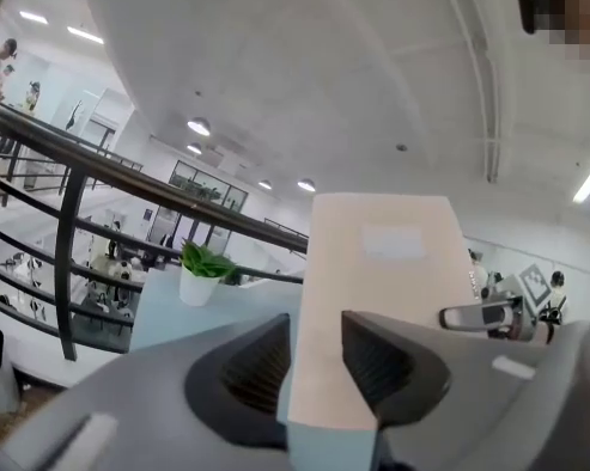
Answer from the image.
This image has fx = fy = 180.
Pixel x=208, y=129 sits deeper in the scene than pixel x=216, y=207, by 247.1 cm.
In this photo, of pixel x=147, y=293 and pixel x=379, y=320, the one closer to the camera is pixel x=379, y=320.
Pixel x=216, y=305 appears at a camera distance of 47.3 cm.
The distance between the camera and pixel x=146, y=183 comes out to 48.3 cm.
Pixel x=239, y=187 lies at roughly 658.2 cm from the camera.
